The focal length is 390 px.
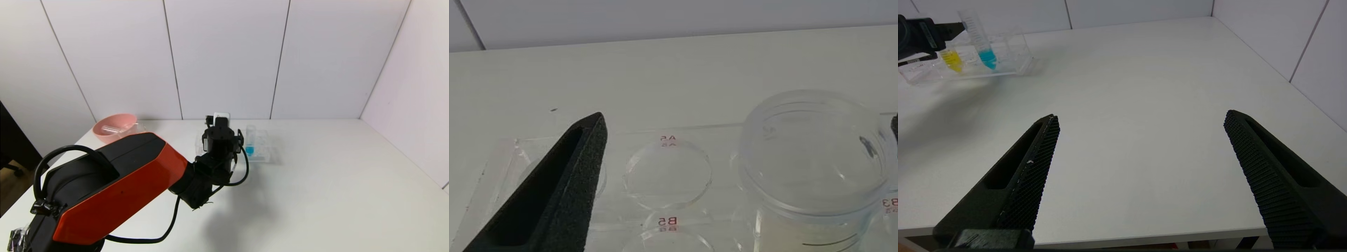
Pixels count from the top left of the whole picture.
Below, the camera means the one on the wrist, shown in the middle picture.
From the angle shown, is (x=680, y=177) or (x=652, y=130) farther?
(x=652, y=130)

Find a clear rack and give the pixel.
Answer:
(666, 174)

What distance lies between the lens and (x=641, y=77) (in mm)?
298

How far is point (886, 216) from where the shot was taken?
19.1 centimetres

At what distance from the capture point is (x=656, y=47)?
1.062 feet

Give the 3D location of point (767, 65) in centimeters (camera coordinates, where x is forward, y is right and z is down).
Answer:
(29.4, 7.1, -4.6)

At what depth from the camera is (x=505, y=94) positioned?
0.299 metres

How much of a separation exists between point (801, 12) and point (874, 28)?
65 millimetres

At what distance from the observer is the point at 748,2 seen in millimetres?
307

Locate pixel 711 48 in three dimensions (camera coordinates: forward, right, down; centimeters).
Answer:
(31.6, 3.1, -6.2)

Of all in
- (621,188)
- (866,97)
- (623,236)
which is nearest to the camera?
(623,236)

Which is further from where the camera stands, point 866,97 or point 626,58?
point 626,58

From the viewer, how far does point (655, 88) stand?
0.288 meters

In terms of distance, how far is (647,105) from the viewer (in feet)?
0.908

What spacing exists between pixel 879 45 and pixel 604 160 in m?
0.229

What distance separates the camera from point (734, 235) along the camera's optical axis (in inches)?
7.77

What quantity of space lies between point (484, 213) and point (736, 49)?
0.207 metres

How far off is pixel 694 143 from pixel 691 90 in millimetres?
51
